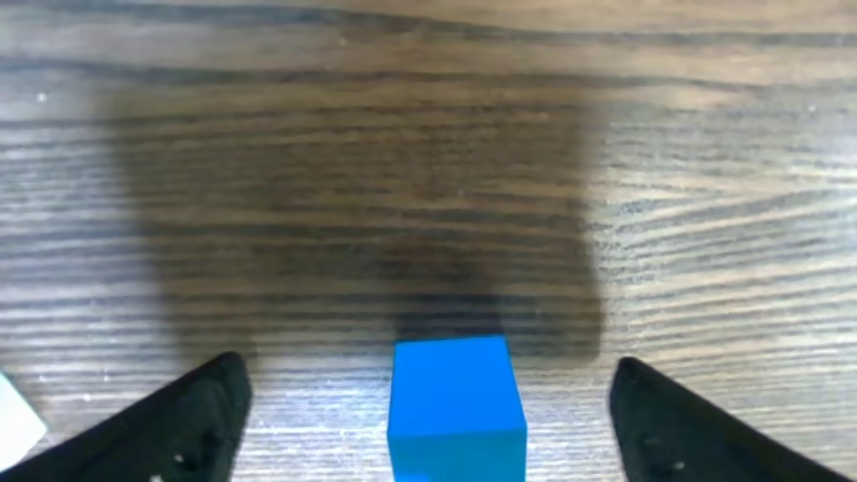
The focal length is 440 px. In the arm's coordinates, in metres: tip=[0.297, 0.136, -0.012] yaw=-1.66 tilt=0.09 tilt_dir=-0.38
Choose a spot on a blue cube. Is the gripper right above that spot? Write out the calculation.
Blue cube: at (457, 430)
Spot straight below the gripper: (427, 380)
Error right in the image ≈ 0.005 m
Error up in the image ≈ 0.005 m (measured parallel to the ground, though from here the point appears below the landing spot)
Image right, in the arm's axes = (cos(yaw), sin(yaw)) = (cos(-1.66), sin(-1.66)) = (-0.089, -0.996)
Image up, in the arm's axes = (-sin(yaw), cos(yaw)) = (0.996, -0.089)
Move = error right * image right + error up * image up = 0.005 * (-0.089, -0.996) + 0.005 * (0.996, -0.089) = (0.005, -0.005) m
New position = tip + move = (0.297, 0.136) + (0.005, -0.005) = (0.302, 0.131) m
Length of the move = sqrt(0.005^2 + (-0.005)^2) = 0.007 m
Lined up (within 0.02 m)? 0.007 < 0.02, so yes
